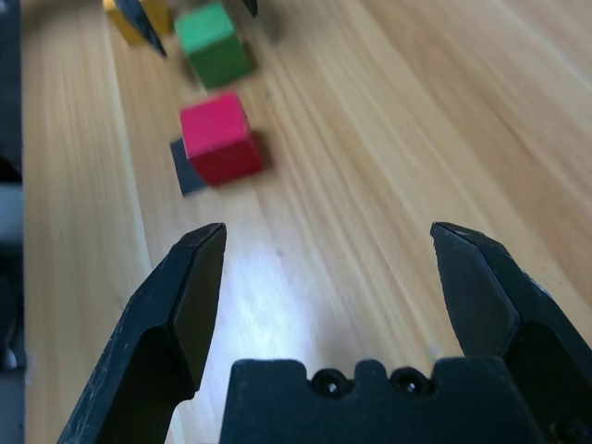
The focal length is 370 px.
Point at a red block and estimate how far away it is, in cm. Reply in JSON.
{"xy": [219, 139], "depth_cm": 21.1}
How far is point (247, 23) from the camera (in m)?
0.301
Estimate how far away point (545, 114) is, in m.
0.221
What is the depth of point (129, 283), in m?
0.220
